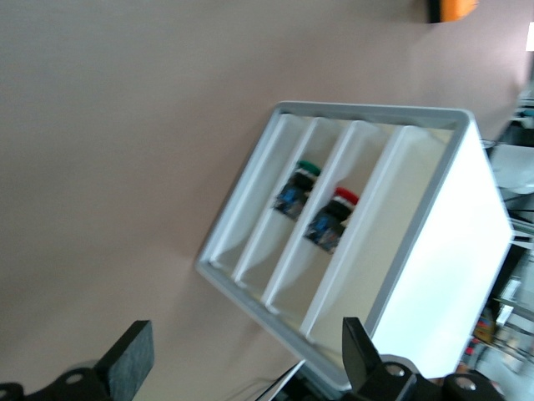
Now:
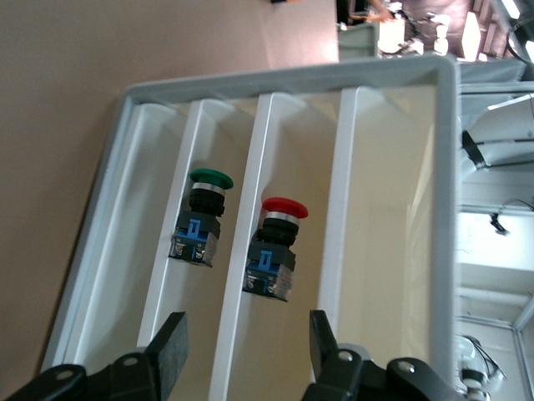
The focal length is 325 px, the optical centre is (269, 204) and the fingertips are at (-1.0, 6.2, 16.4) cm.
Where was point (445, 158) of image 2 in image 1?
[434, 182]
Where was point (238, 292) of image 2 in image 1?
[298, 236]
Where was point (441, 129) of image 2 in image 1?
[441, 163]
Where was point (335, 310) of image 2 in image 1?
[341, 259]
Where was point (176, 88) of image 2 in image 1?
[306, 106]
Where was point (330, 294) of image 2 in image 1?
[342, 249]
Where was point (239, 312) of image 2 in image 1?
[296, 247]
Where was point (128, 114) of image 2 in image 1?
[275, 119]
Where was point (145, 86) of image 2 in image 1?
[288, 103]
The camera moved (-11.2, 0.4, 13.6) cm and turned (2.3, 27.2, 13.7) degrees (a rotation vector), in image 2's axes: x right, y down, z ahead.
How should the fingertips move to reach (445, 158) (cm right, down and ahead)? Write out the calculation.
Match in image 1: (434, 182)
Lens distortion: small
Corrected for the turn = (434, 182) rotated by (-2.3, -27.2, -13.7) degrees = (261, 180)
Parallax in x = 261 − 445 = -184 px
Pixels from centre = 261 − 269 = -8 px
Depth = (focal length × move right − pixels from centre × move ahead) / parallax = (325 × (-11.2) − (-8) × 13.6) / (-184) = (-3640 − (-108.8)) / (-184) = -3531.2 / (-184) = 19.2 cm
Right of the camera = (x − centre x) × depth / focal length = (445 − 269) × 19.2 / 325 = 10.4 cm
Down from the camera = (y − centre y) × depth / focal length = (158 − 204) × 19.2 / 325 = -2.7 cm
Offset = (right, down, depth) − fingertips = (10.4, -2.7, 19.2) − (-1.0, 6.2, 16.4) = (11.4, -8.9, 2.8) cm
Between the fingers? no
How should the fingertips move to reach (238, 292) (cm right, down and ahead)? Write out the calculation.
Match in image 1: (298, 236)
Lens distortion: small
Corrected for the turn = (298, 236) rotated by (-2.3, -27.2, -13.7) degrees = (148, 263)
Parallax in x = 148 − 238 = -90 px
Pixels from centre = 148 − 269 = -121 px
Depth = (focal length × move right − pixels from centre × move ahead) / parallax = (325 × (-11.2) − (-121) × 13.6) / (-90) = (-3640 − (-1645.6)) / (-90) = -1994.4 / (-90) = 22.2 cm
Right of the camera = (x − centre x) × depth / focal length = (238 − 269) × 22.2 / 325 = -2.1 cm
Down from the camera = (y − centre y) × depth / focal length = (292 − 204) × 22.2 / 325 = 6.0 cm
Offset = (right, down, depth) − fingertips = (-2.1, 6.0, 22.2) − (-1.0, 6.2, 16.4) = (-1.1, -0.2, 5.8) cm
Between the fingers? no
